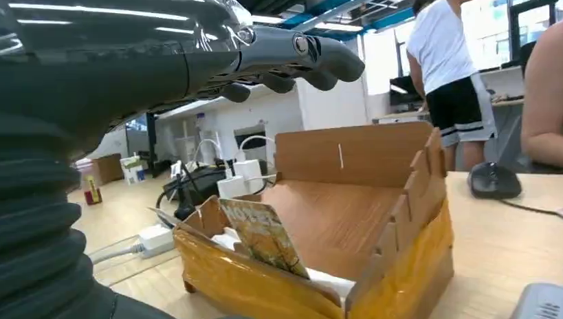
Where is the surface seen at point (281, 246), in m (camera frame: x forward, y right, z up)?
(0.178, 0.000, -0.053)

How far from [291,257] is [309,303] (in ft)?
0.091

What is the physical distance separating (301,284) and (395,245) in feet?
0.208

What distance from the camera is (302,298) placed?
173 mm

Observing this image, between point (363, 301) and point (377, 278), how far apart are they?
0.016 metres

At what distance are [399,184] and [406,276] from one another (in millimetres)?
94

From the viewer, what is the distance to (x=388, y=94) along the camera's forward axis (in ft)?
9.492

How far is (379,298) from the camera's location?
168mm

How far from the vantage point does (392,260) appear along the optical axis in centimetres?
17.8

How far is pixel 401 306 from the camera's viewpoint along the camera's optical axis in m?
0.188

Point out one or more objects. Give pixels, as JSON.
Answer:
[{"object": "card", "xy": [264, 234]}]

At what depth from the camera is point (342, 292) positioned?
15.5cm

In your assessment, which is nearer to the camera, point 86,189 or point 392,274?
point 392,274

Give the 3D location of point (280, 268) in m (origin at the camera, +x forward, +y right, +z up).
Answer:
(0.193, -0.001, -0.072)

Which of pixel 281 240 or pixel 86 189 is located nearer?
pixel 281 240

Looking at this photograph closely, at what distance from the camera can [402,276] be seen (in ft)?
0.615

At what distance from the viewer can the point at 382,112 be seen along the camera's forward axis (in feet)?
9.433
